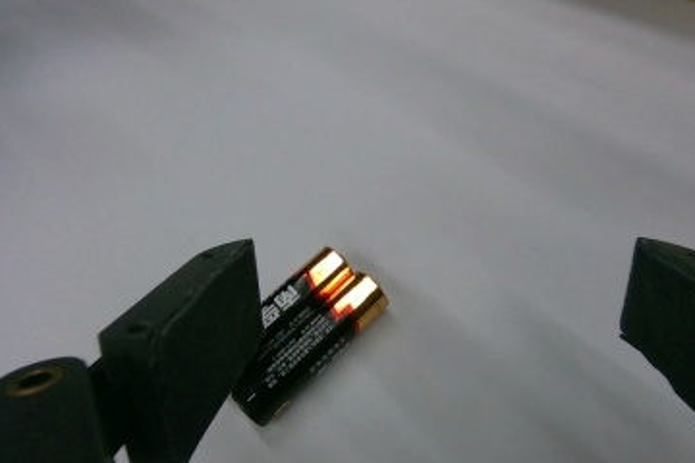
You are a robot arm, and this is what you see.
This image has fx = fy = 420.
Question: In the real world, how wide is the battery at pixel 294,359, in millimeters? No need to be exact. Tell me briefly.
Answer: The battery at pixel 294,359 measures 14 millimeters across.

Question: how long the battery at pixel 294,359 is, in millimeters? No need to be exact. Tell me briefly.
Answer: The physical length of the battery at pixel 294,359 comes to roughly 49 millimeters.

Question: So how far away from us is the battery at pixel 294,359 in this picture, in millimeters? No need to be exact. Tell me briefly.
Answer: From the lens, the battery at pixel 294,359 is about 118 millimeters away.

